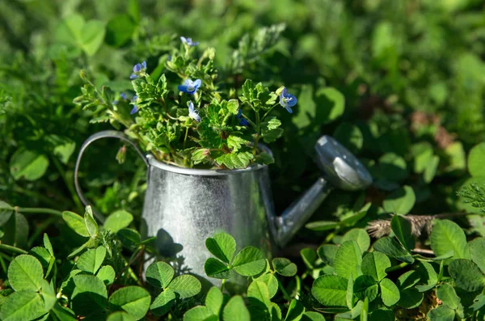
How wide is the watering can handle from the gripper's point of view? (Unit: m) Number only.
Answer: 0.030
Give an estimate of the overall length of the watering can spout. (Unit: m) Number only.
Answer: 0.048
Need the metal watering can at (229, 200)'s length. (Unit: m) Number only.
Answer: 0.112
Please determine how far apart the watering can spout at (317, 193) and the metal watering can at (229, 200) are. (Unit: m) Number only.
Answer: 0.045
